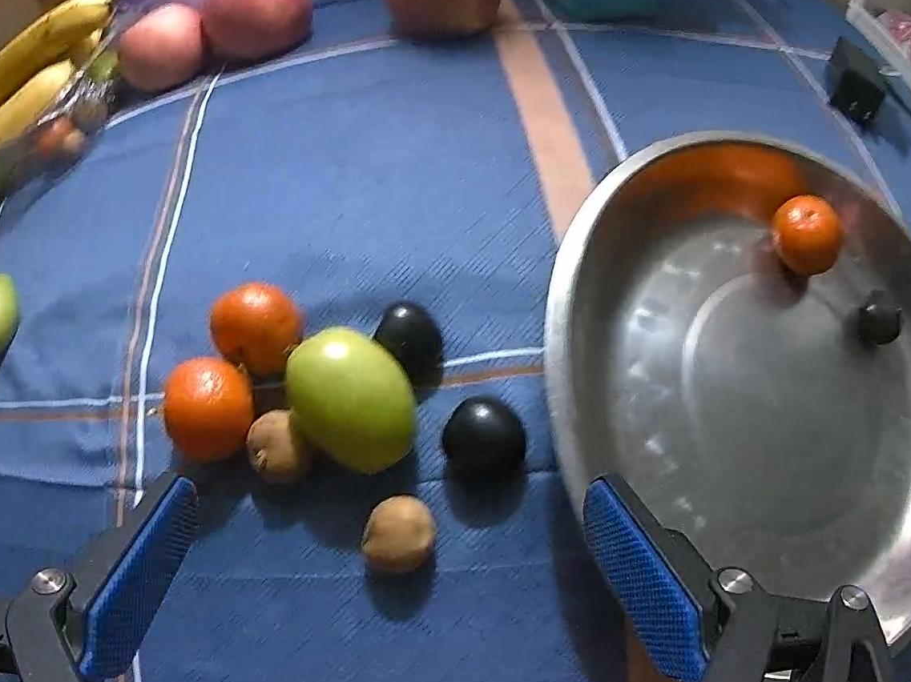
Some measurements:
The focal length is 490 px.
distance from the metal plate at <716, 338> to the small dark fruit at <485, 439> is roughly 0.11 meters
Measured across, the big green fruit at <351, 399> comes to 0.05 meters.
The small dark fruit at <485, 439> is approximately 0.03 meters in width.
